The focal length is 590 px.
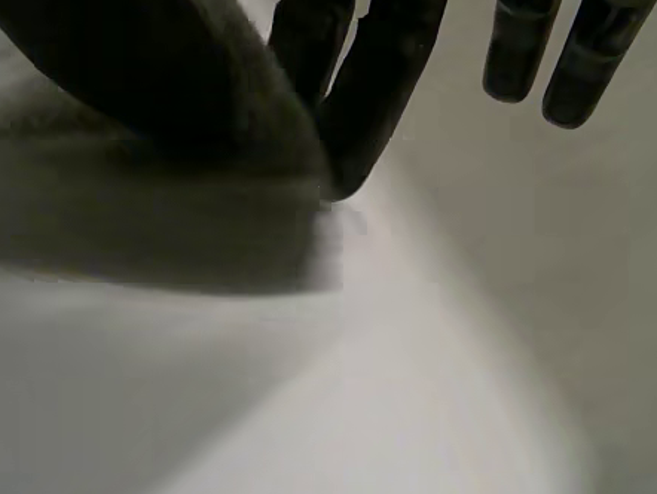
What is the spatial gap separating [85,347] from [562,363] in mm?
459

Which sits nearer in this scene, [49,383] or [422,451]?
[49,383]

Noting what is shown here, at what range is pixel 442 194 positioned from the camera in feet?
1.98

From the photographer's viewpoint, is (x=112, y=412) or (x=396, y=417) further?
(x=396, y=417)

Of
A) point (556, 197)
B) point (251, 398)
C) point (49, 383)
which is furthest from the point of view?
point (556, 197)

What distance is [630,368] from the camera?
1.836ft

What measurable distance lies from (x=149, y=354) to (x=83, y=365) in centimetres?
4.1

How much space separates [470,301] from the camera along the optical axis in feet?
2.02

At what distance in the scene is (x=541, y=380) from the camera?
0.60 metres

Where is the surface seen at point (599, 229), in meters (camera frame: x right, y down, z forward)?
(0.254, -0.016, 0.542)

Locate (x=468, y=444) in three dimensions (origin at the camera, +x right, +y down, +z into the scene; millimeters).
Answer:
(132, 185, 546)

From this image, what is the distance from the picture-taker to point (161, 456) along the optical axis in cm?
33.6

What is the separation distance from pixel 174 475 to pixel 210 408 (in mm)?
48

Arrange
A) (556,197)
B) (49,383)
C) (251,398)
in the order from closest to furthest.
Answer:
(49,383) → (251,398) → (556,197)

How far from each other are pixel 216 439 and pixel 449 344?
31.8 cm

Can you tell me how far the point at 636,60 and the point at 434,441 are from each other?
37.2 centimetres

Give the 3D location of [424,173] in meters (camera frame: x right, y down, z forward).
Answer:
(0.099, -0.076, 0.606)

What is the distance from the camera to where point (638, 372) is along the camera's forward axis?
55.7 centimetres

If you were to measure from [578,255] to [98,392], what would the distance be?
0.44 m

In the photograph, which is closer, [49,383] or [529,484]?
[49,383]

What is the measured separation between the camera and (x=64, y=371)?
318 millimetres

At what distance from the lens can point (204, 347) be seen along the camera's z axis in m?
0.39

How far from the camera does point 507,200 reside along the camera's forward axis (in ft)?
1.89
